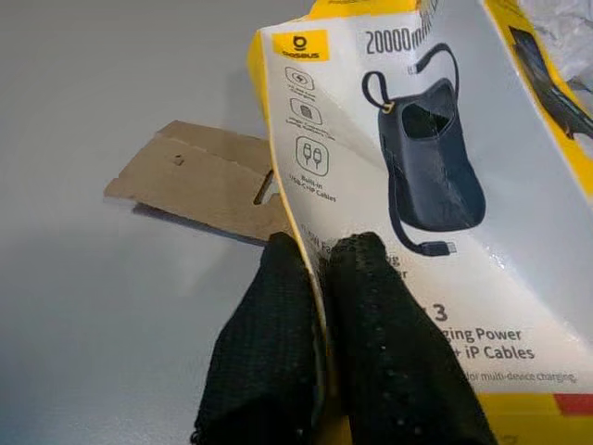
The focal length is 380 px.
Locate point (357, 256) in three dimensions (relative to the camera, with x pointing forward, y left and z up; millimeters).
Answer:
(79, -13, -8)

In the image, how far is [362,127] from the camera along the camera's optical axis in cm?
14.3

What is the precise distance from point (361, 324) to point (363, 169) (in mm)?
77

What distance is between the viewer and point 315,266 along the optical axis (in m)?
0.079

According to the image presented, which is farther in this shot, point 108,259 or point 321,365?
point 108,259

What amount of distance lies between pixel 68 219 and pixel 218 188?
0.060 m

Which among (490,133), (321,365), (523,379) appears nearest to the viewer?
(321,365)

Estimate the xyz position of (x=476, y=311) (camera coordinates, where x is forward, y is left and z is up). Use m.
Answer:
(0.103, -0.049, -0.026)

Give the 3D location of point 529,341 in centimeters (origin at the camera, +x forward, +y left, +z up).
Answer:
(9.4, -5.9, -3.1)

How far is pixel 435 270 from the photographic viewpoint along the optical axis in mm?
112

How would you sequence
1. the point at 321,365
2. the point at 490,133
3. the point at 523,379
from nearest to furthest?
1. the point at 321,365
2. the point at 523,379
3. the point at 490,133

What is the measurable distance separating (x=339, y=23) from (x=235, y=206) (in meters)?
0.085

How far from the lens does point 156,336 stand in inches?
4.79

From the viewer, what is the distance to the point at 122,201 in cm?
15.5

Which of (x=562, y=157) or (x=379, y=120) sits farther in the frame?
(x=379, y=120)

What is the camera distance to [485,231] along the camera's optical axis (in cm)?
11.8

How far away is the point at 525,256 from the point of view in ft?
0.353

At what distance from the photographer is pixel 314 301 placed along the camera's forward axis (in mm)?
69

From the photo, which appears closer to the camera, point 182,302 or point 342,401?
point 342,401

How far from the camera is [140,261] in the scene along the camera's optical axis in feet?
0.455

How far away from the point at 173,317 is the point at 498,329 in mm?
98

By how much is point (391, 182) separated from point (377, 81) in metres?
0.044

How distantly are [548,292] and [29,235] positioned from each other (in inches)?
6.98
